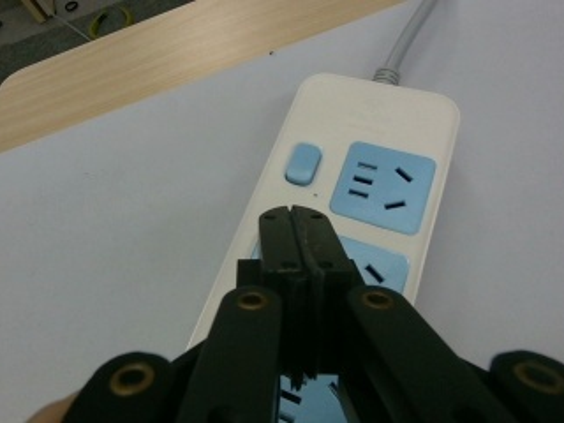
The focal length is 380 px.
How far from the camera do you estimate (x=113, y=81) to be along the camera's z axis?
26.4cm

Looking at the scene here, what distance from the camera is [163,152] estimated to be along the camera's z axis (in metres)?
0.207

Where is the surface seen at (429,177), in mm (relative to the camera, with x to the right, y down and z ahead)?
(56, -13, 151)

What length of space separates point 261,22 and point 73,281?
8.22 inches

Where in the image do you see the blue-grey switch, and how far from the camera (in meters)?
[304,164], 0.158 meters

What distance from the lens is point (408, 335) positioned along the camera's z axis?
2.46 inches

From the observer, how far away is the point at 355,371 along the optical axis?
70 millimetres

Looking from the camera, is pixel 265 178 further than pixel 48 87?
No

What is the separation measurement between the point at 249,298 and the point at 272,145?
139 millimetres

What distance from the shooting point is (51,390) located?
6.41 inches

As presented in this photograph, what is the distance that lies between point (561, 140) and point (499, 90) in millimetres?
37

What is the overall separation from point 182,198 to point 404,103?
0.375ft

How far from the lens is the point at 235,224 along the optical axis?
0.185 metres

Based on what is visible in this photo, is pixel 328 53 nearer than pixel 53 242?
No

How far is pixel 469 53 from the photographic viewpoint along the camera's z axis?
0.208 metres

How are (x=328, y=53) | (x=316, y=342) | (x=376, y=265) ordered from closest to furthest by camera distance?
1. (x=316, y=342)
2. (x=376, y=265)
3. (x=328, y=53)

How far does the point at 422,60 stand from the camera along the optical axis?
0.210m

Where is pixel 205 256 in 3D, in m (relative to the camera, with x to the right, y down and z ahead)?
(-0.037, 0.021, 0.180)
